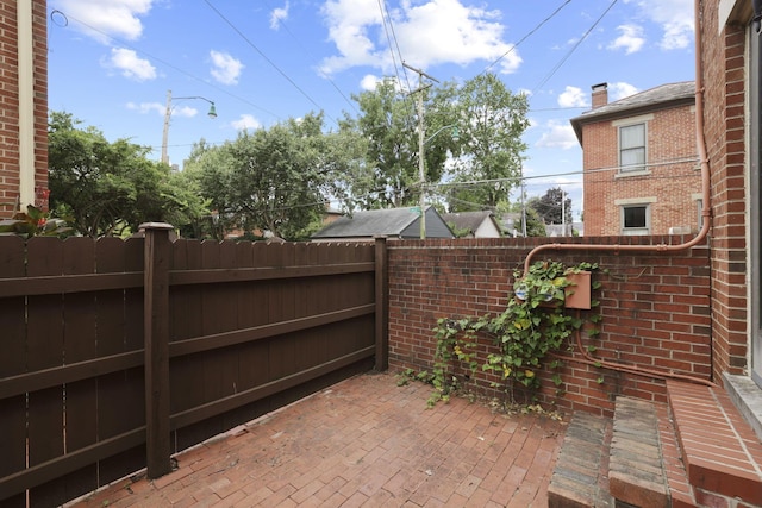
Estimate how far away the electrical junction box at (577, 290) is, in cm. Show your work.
Edge pixels: (579, 271), (579, 309)
Real size ≈ 31.1 cm
Size in the image = 309 − 271 = 38 px
Focal length ≈ 340 px
Depth = focal length × real size / size in the image = 340 × 31.1 / 38 = 278.3 cm
